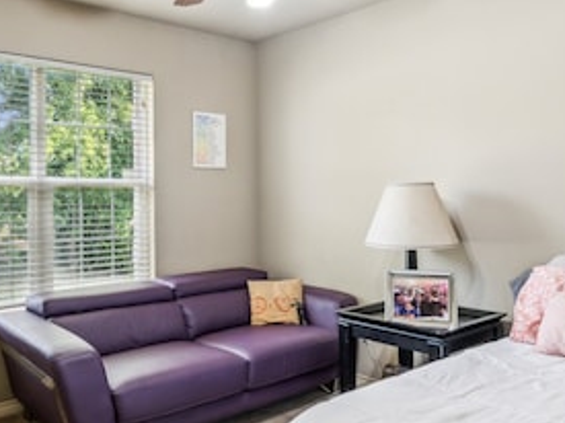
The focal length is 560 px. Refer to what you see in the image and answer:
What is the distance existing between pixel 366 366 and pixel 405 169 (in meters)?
1.37

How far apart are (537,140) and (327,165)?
1.41 m

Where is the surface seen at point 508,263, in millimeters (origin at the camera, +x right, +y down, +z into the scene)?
(1201, 282, 3230)

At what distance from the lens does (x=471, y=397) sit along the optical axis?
1810 millimetres

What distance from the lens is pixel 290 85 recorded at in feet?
14.2

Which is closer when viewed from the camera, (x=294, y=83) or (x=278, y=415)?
(x=278, y=415)

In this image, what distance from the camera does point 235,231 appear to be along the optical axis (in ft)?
14.6

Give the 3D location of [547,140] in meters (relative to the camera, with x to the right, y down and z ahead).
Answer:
(1.34, -0.37, 3.07)

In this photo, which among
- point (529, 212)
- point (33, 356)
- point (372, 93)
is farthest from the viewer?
point (372, 93)

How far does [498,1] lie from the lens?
3.22 metres

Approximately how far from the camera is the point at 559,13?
3.01m

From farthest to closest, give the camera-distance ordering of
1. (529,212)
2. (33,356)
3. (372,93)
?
(372,93) → (529,212) → (33,356)

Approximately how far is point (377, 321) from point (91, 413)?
5.00 ft

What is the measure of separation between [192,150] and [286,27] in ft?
3.83

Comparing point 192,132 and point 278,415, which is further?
point 192,132

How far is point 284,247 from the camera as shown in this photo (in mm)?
4421

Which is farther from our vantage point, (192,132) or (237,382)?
(192,132)

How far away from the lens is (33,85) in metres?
3.34

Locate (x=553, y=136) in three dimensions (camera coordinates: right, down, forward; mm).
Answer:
(1356, -385, 3050)

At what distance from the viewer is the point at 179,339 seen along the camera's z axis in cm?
348

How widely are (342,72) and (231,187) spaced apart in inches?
47.4

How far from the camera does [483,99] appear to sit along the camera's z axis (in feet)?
10.8

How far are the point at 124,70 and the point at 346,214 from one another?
5.99 ft
